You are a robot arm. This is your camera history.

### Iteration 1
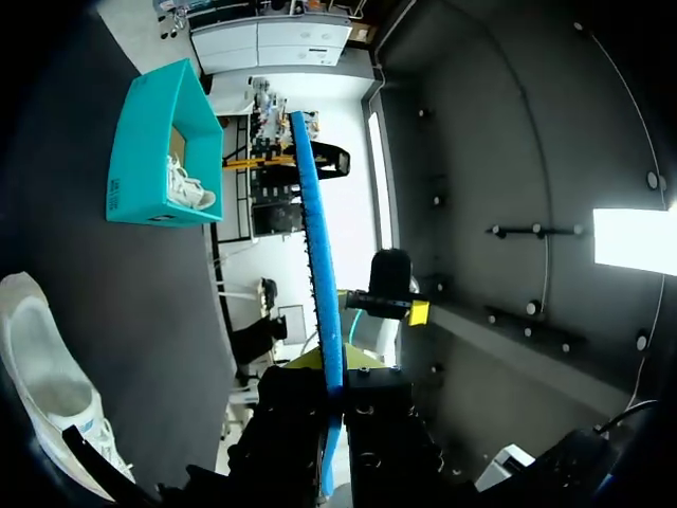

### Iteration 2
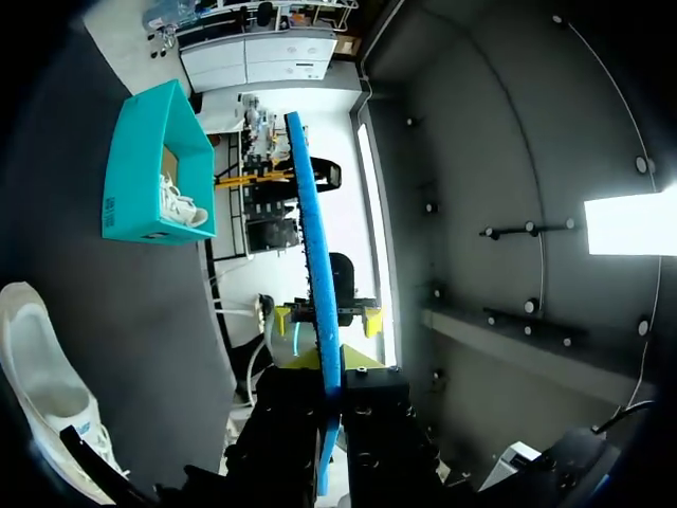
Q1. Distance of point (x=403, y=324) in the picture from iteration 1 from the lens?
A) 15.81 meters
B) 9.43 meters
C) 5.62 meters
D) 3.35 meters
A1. D) 3.35 meters


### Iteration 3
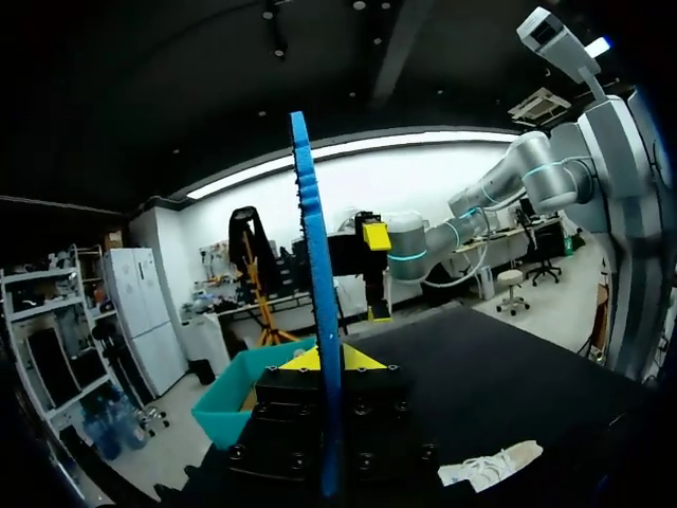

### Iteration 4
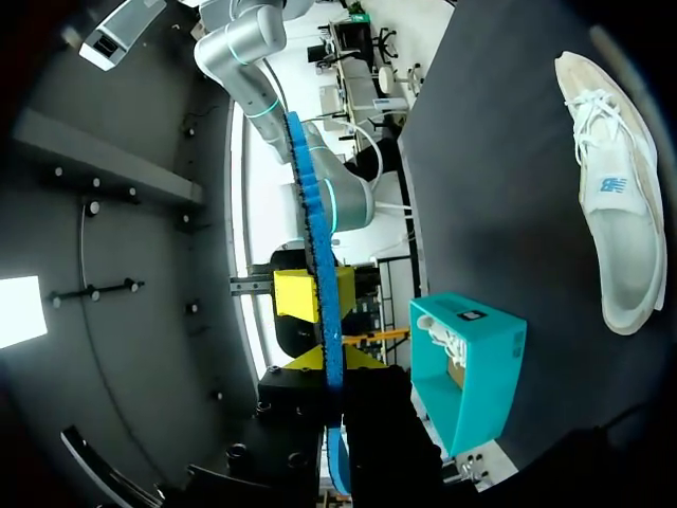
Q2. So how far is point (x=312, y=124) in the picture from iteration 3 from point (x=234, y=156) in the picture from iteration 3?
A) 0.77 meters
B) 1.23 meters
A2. B) 1.23 meters

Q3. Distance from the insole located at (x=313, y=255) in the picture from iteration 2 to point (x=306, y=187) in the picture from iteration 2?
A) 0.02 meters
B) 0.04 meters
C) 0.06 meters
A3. A) 0.02 meters

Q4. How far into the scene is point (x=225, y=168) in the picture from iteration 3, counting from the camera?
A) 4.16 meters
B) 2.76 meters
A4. B) 2.76 meters

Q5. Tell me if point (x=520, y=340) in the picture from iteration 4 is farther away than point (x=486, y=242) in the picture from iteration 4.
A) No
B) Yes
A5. A) No

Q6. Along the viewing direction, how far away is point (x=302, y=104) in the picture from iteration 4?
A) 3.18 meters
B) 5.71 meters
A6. A) 3.18 meters

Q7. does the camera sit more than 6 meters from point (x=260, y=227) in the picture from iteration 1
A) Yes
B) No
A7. B) No

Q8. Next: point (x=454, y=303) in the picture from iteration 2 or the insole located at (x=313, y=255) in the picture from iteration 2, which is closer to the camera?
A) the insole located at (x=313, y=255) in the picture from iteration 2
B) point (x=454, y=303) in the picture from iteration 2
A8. A) the insole located at (x=313, y=255) in the picture from iteration 2

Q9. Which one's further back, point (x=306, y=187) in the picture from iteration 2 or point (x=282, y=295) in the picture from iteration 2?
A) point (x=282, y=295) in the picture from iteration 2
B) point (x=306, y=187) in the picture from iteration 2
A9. A) point (x=282, y=295) in the picture from iteration 2

